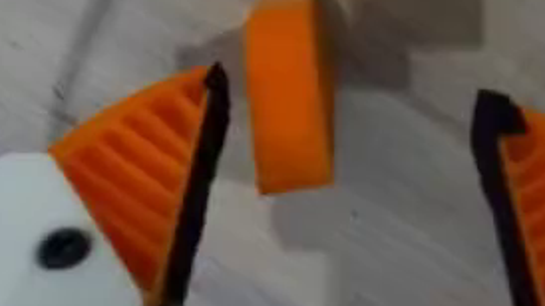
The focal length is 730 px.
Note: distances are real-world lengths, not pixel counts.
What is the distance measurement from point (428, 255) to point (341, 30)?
9.6 centimetres

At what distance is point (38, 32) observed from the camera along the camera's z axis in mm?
268

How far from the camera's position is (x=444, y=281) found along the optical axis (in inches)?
11.48

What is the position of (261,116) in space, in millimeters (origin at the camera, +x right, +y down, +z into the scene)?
(-3, -10, 189)

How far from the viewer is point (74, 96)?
0.276m

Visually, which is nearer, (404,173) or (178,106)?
(178,106)

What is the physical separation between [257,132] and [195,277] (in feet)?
0.413

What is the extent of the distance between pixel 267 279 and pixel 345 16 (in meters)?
0.110

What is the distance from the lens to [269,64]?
0.195 m

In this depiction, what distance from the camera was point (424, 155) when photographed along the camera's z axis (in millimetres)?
273

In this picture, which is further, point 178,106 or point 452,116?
point 452,116

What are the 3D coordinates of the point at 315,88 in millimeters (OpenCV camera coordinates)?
(11, -17, 190)

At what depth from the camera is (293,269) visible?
0.295m

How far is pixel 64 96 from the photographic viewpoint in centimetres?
27.6

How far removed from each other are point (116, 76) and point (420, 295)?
14.5 centimetres

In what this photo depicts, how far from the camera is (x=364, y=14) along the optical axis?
0.837 ft

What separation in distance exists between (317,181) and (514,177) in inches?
1.94

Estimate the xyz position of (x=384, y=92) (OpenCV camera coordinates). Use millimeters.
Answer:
(42, -22, 265)

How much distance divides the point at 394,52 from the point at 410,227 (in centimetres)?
7.0

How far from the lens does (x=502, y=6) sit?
250 mm
